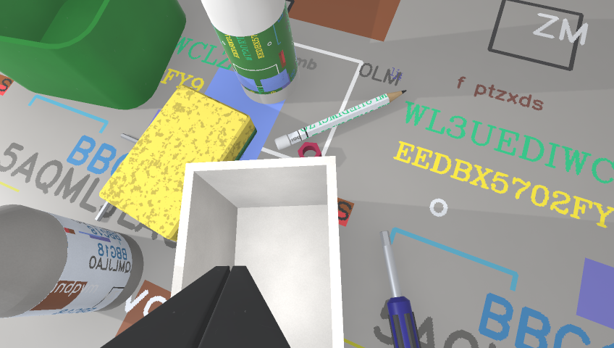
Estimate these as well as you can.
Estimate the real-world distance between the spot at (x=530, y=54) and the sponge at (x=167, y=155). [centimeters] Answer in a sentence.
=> Taking depth into account, the spot at (x=530, y=54) and the sponge at (x=167, y=155) are 30.1 centimeters apart.
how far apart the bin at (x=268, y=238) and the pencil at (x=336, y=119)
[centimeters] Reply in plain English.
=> Straight-line distance, the bin at (x=268, y=238) to the pencil at (x=336, y=119): 10.4 centimeters.
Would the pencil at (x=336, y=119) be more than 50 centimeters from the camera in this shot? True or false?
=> False.
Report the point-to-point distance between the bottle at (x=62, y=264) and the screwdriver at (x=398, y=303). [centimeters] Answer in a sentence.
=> distance from the bottle at (x=62, y=264) to the screwdriver at (x=398, y=303) is roughly 19.2 centimeters
